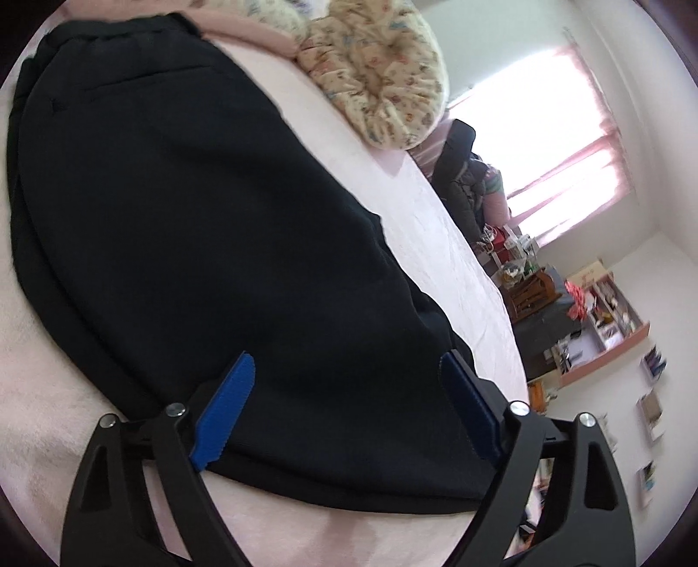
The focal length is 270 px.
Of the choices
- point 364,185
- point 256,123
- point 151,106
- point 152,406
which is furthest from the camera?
point 364,185

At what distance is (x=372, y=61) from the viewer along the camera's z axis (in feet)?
1.542

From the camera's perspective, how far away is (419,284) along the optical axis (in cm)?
39.2

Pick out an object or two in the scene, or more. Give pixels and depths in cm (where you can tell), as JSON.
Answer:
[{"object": "pink bed", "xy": [436, 210]}, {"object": "flowery pillow", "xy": [380, 74], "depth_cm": 48.2}, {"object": "bright window", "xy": [559, 144]}]

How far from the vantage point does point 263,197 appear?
0.481 feet

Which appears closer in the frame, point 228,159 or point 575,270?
point 228,159

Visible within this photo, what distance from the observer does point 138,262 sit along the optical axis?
0.263 ft

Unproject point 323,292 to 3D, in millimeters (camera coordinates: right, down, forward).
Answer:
(-14, 4, 160)

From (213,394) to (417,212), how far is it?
627mm

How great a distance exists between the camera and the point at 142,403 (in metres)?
0.065

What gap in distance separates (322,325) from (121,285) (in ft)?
0.348

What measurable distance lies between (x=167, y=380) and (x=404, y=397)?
153 mm

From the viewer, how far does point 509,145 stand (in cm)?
178.9

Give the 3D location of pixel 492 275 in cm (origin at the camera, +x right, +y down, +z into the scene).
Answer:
(129.2, -8.9, 215.3)

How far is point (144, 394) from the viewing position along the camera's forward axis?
2.62 inches

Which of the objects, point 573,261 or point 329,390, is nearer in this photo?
point 329,390

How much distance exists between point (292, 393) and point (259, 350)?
1.02 inches

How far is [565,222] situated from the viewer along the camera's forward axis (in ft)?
6.754
